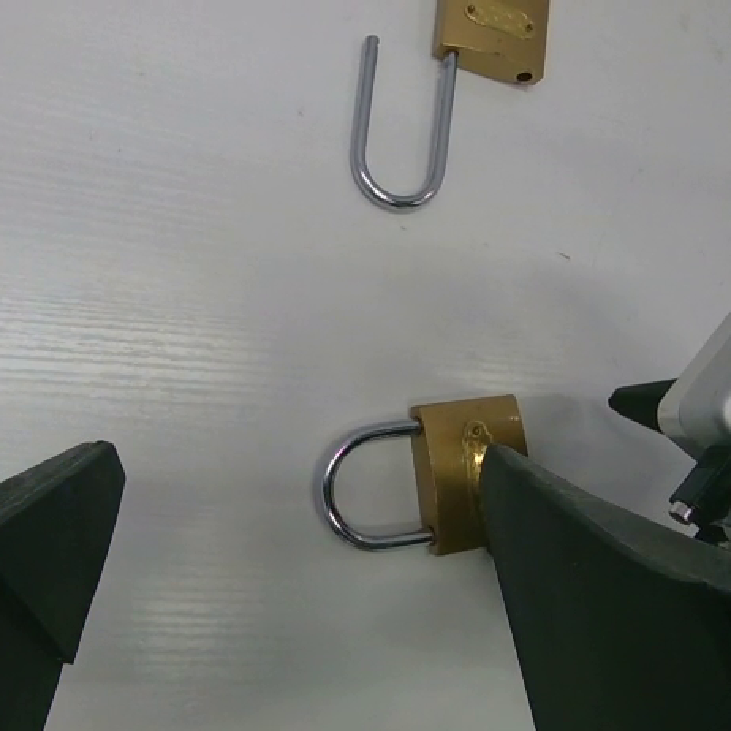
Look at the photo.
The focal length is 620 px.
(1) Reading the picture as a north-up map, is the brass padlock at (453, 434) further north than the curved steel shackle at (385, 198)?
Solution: no
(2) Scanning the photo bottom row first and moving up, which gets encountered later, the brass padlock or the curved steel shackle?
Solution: the curved steel shackle
